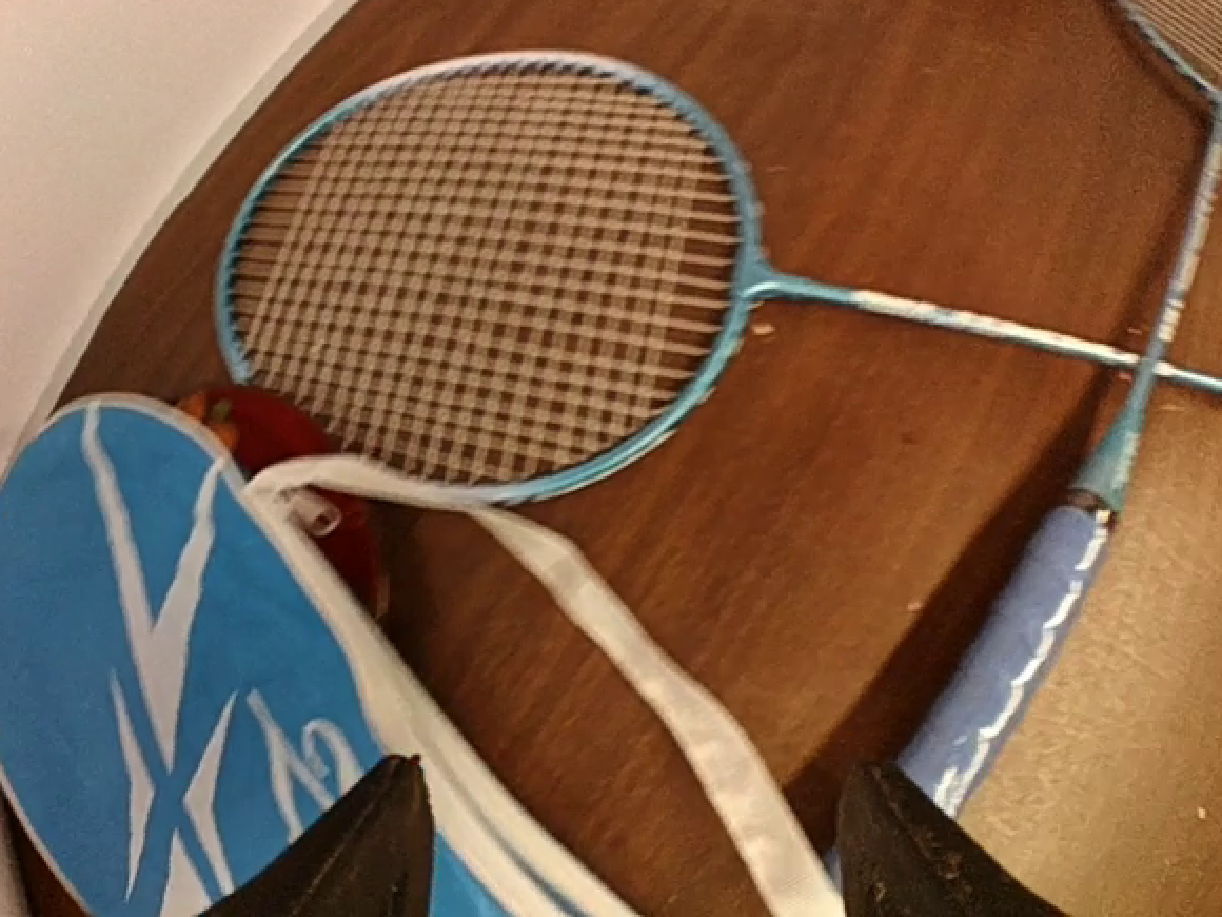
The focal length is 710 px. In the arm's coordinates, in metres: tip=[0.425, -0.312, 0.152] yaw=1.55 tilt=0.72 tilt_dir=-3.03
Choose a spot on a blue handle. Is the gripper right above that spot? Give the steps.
Blue handle: at (978, 711)
Spot straight below the gripper: (684, 708)
Gap right in the image ≈ 0.092 m
Gap up in the image ≈ -0.003 m
Image right, in the arm's axes = (cos(yaw), sin(yaw)) = (cos(1.55), sin(1.55)) = (0.021, 1.000)
Image up, in the arm's axes = (-sin(yaw), cos(yaw)) = (-1.000, 0.021)
Move = gap right × image right + gap up × image up = 0.092 × (0.021, 1.000) + (-0.003) × (-1.000, 0.021) = (0.005, 0.092) m
New position = tip + move = (0.425, -0.312) + (0.005, 0.092) = (0.430, -0.220) m
Length of the move = √(0.005² + 0.092²) = 0.092 m
Lined up (within 0.02 m)? 0.092 ≥ 0.02, so no
